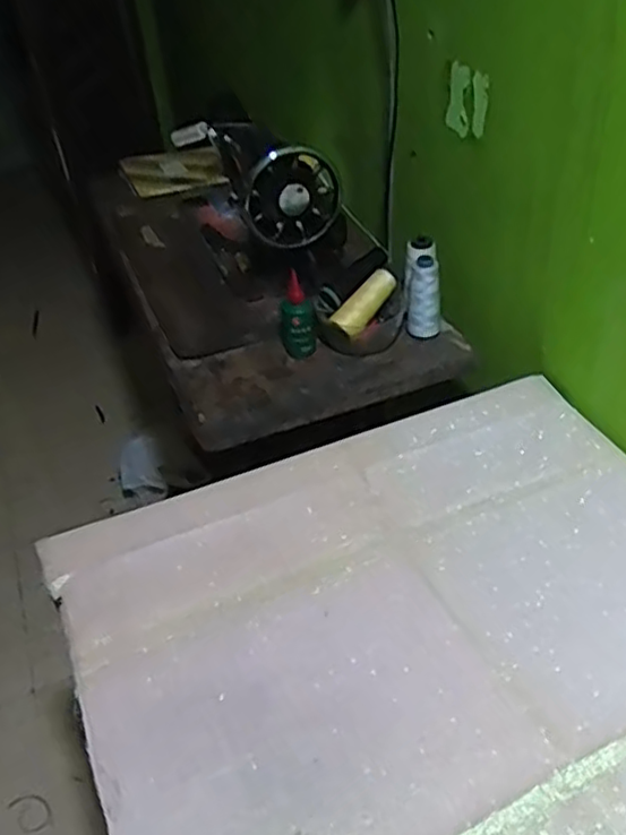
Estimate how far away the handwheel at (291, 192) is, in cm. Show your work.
Edges: (290, 145), (290, 250)
True size ≈ 14.3 cm
Size in the image = 250 − 145 = 105 px
Focal length ≈ 740 px
Distance from the camera = focal length × true size ÷ size in the image = 740 × 14.3 ÷ 105 = 100.8 cm
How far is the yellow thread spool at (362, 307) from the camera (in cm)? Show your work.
Edges: (393, 275), (340, 330)
True size ≈ 10.4 cm
Size in the image = √((393 − 340)² + (330 − 275)²) = 76 px
Distance from the camera = focal length × true size ÷ size in the image = 740 × 10.4 ÷ 76 = 101.3 cm
